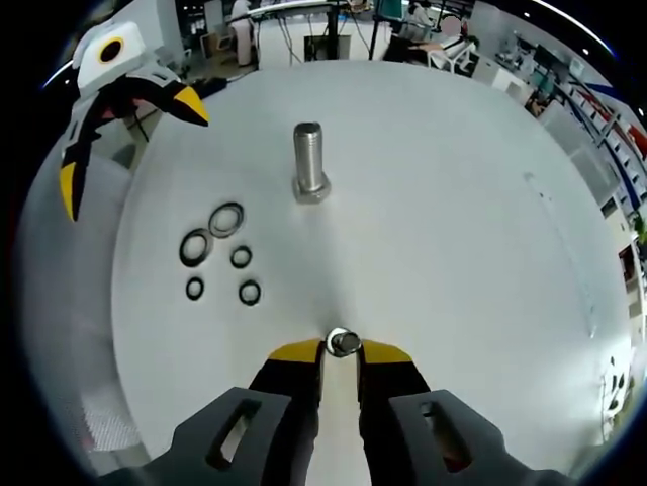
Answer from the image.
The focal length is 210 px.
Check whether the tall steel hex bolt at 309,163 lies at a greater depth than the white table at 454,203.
No
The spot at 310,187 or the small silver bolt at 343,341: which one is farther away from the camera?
The spot at 310,187
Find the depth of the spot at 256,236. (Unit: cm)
Around 16.1 centimeters
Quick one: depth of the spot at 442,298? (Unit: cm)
Around 14.5 centimeters
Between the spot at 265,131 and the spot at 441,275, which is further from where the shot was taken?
The spot at 265,131
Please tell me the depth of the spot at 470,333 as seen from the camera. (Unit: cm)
Around 13.2 centimeters
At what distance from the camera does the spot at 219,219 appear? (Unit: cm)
Around 16.7 centimeters
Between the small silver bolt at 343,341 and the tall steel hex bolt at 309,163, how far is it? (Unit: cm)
Around 12.0 centimeters
